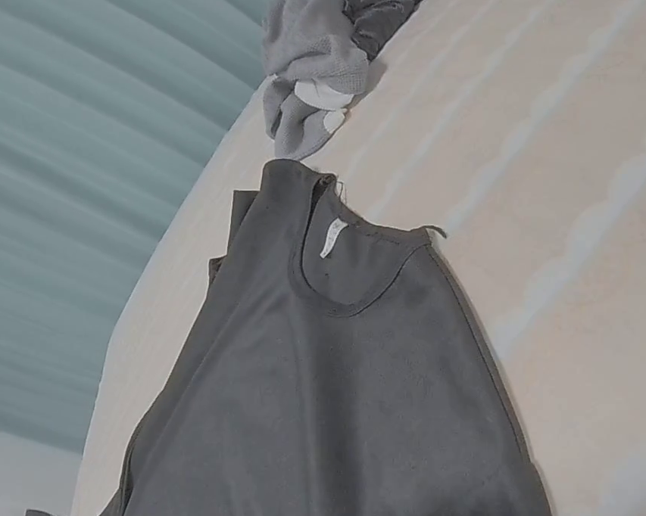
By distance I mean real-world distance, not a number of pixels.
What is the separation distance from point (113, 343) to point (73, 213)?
2.300ft

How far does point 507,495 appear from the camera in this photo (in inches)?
4.25

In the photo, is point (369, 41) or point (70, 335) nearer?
point (369, 41)

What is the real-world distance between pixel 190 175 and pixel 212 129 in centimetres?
21.7

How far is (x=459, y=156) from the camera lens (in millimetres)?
239

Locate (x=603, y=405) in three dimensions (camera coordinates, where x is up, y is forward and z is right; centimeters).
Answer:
(-4.3, 10.3, 9.2)

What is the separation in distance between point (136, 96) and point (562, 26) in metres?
1.597

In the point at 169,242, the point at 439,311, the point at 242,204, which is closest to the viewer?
the point at 439,311

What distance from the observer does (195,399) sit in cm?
37.2

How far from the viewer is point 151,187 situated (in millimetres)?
1656

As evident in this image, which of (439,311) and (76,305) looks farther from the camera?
(76,305)

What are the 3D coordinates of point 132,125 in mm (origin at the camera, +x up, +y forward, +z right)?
(555, 1515, -753)

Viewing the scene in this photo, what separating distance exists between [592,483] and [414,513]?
0.227ft

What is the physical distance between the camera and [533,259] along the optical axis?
15.8 centimetres

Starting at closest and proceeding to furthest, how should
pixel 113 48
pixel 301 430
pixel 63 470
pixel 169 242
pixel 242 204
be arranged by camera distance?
pixel 301 430, pixel 242 204, pixel 169 242, pixel 113 48, pixel 63 470

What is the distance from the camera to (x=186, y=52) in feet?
4.751

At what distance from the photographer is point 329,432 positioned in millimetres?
197

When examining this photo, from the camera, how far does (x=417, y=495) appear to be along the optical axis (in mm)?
132

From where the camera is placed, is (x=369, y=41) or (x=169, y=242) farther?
(x=169, y=242)

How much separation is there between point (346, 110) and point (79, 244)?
1.670 m

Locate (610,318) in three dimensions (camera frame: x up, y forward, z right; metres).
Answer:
(-0.016, 0.117, 0.101)

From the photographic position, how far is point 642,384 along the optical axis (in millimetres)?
97

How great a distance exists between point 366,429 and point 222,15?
164.9 cm
